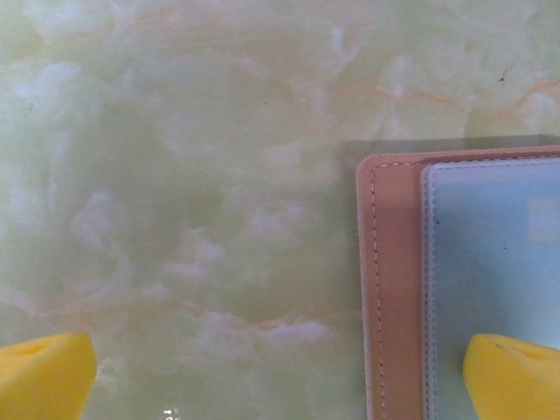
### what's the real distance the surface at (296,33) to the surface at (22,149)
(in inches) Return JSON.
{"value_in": 3.3}

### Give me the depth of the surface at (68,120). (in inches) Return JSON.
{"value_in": 4.1}

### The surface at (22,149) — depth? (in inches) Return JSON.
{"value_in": 4.1}

